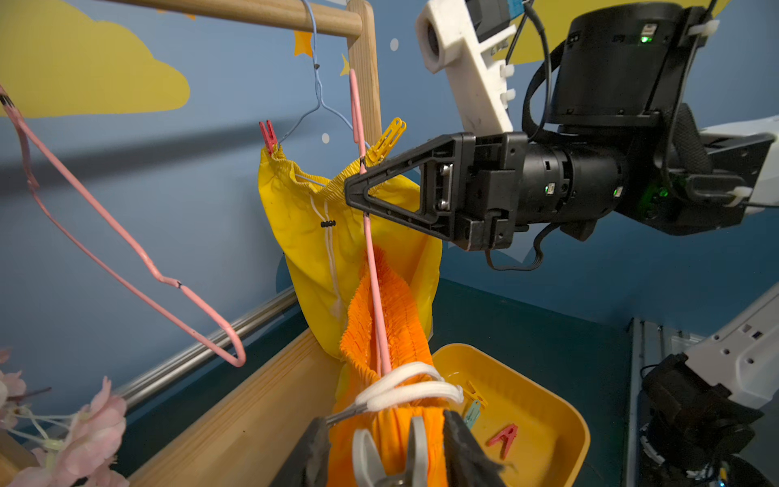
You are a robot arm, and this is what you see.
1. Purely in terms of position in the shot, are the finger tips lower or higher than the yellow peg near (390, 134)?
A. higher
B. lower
B. lower
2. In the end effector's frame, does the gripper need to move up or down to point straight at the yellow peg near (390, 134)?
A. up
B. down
A. up
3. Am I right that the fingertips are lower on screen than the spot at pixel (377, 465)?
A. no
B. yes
A. no
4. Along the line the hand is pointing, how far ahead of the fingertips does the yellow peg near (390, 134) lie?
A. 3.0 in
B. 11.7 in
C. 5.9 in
B. 11.7 in
